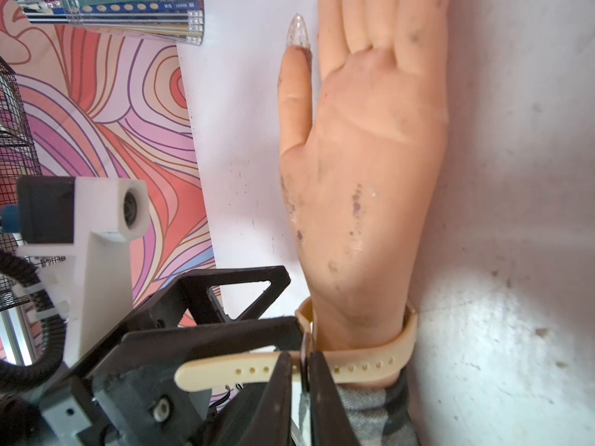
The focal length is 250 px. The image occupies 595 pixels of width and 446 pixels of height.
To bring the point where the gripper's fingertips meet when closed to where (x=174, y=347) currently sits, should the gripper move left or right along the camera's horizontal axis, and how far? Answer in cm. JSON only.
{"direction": "left", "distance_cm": 5.6}

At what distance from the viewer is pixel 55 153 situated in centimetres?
49.2

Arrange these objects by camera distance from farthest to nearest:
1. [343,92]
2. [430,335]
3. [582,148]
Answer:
[430,335]
[343,92]
[582,148]

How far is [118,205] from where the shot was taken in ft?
0.438

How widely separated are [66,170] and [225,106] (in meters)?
0.401

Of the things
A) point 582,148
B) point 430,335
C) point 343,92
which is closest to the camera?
point 582,148

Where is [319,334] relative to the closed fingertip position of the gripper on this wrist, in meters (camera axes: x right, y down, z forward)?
(0.007, 0.000, 0.027)

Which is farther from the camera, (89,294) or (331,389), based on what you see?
(89,294)

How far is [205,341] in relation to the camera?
0.112 meters

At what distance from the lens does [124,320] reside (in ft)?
0.489

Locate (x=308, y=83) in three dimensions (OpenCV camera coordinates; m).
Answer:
(0.006, -0.068, 0.130)

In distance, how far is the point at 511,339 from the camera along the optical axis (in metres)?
0.088

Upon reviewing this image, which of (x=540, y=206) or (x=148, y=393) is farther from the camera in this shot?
(x=148, y=393)

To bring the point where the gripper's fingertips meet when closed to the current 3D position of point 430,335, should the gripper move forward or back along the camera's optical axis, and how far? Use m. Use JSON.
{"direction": "forward", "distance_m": 0.023}

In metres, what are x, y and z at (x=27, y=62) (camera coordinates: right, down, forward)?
(-0.489, -0.272, 0.469)

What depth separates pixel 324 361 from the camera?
85 millimetres

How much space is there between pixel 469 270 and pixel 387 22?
0.289 feet

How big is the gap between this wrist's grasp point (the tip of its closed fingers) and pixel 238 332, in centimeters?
3.9

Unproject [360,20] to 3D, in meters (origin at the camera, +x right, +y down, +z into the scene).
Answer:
(0.023, -0.069, 0.090)

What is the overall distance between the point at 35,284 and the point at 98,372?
0.222ft

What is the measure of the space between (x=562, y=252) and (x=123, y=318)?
20.5 centimetres

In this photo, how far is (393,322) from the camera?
10.2 centimetres

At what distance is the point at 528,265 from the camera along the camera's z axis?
0.079 m

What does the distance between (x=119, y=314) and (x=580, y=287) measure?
0.673 ft

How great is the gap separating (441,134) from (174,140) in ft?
2.006

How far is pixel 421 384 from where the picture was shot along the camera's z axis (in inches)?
5.06

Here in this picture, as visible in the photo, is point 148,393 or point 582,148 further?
point 148,393
